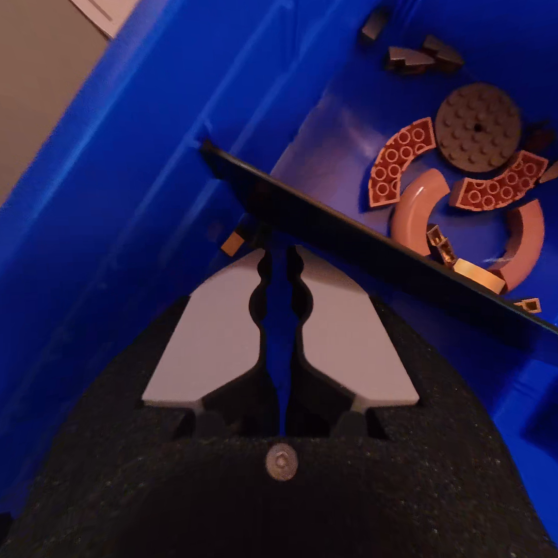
How far is pixel [471, 82] located from pixel [53, 65]? Report lengths in m. Number only.
0.239
From this vantage point, how far off is pixel [149, 424]? Report lengths in m. Number only.
0.060
camera to pixel [471, 82] distance pls
Report lengths in m. Number only.
0.148
Compared with pixel [227, 135], is pixel [53, 65] closer to the camera?
no
How far away does pixel [145, 209] sit from the point where this was shot? Report lengths in m. Number only.
0.075
Range to pixel [66, 6]? Report lengths in m. Number only.
0.157
Find the distance between pixel [145, 209] and pixel [227, 135]. Report lengths in m. Number only.
0.036
distance from camera to pixel [92, 296]? Report lengths in m. Number only.
0.076
